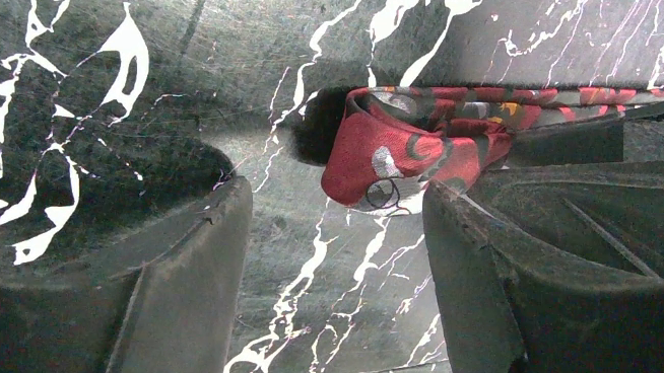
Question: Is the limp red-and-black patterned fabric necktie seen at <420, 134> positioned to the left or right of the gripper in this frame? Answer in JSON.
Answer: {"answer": "right"}

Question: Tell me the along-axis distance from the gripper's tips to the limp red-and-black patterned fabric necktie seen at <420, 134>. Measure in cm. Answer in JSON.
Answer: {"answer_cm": 1.1}

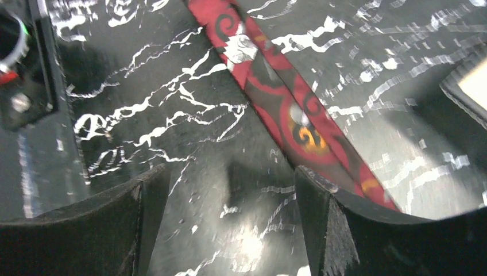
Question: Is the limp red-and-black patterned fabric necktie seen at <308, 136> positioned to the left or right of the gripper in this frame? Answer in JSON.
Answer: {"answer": "right"}

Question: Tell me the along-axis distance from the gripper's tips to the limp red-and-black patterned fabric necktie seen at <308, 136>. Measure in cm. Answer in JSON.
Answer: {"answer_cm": 4.8}

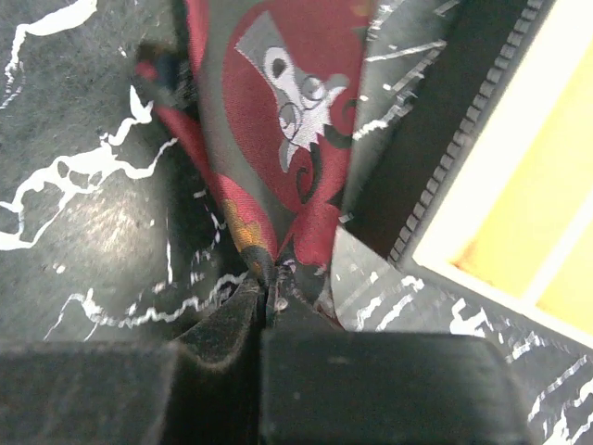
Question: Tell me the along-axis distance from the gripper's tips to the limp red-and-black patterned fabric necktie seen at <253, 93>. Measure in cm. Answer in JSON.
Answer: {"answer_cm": 5.3}

